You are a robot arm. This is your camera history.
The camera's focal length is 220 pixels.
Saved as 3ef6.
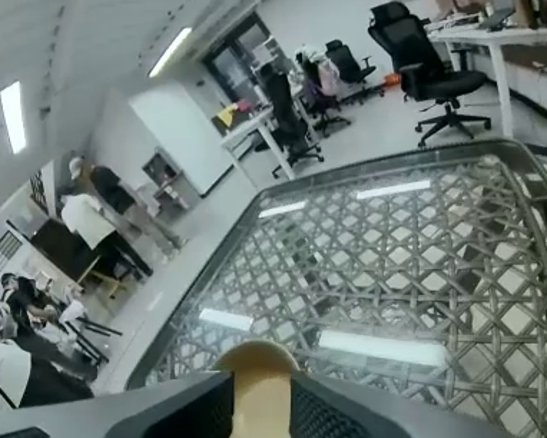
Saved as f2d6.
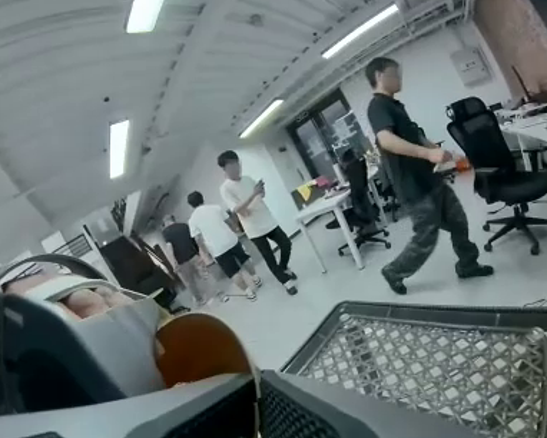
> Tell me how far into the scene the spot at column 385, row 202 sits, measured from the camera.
Approximately 3.10 m.
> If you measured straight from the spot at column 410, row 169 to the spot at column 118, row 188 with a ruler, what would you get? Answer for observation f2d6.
approx 4.09 m
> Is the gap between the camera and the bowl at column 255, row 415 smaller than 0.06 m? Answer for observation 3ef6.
No
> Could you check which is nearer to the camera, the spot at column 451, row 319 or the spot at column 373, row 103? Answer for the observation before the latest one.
That would be the spot at column 451, row 319.
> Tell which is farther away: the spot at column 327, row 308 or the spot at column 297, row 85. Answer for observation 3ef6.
The spot at column 297, row 85 sits farther back.
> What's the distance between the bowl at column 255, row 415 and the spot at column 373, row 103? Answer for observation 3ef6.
Straight line: 3.78 m.
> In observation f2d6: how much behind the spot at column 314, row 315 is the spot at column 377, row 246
It's 0.61 m farther away.
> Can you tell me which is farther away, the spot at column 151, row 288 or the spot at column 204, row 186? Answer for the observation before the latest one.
The spot at column 204, row 186 is deeper.
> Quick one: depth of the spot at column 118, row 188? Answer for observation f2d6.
Estimated at 3.31 m.
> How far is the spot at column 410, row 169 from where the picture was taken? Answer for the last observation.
The depth is 1.06 m.
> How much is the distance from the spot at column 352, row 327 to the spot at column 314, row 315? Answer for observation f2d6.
1.29 m
